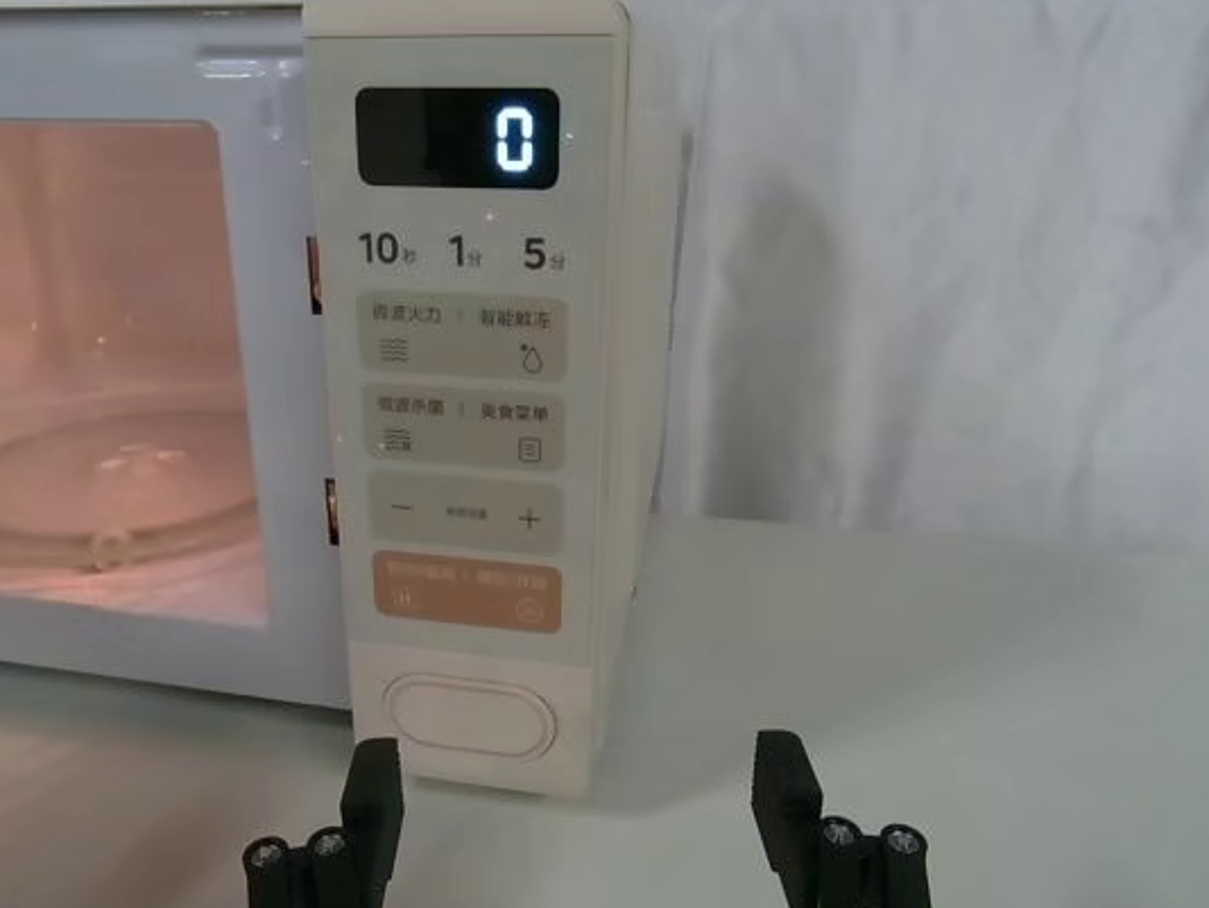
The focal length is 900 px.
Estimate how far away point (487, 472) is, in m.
0.257
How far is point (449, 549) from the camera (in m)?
0.268
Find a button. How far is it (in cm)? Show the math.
Location: (449, 714)
Endpoints: (385, 705), (555, 726)
Span in the image = √((555 - 385)² + (726 - 705)²) = 171 px
True span ≈ 5.7 cm
Distance = focal length · true span / span in the image = 900 · 5.7 / 171 = 30.0 cm
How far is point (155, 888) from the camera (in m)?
0.274
